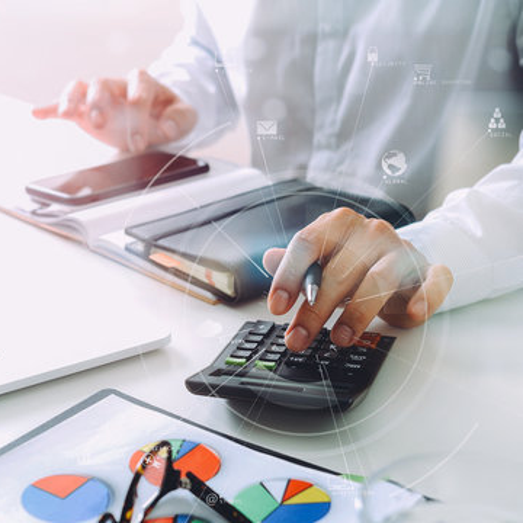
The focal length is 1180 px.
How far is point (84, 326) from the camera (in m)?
0.795
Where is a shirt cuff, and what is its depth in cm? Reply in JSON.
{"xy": [455, 259], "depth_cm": 74.7}
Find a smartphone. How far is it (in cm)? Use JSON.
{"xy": [115, 177], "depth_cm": 105.8}
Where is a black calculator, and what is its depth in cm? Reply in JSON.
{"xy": [292, 369], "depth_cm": 69.8}
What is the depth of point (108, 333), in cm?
78.5
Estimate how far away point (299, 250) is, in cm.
71.6
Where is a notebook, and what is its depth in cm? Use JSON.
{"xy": [244, 234], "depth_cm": 79.0}
